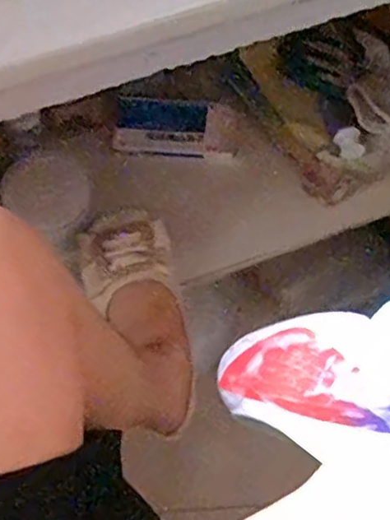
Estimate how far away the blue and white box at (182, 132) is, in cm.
78.4
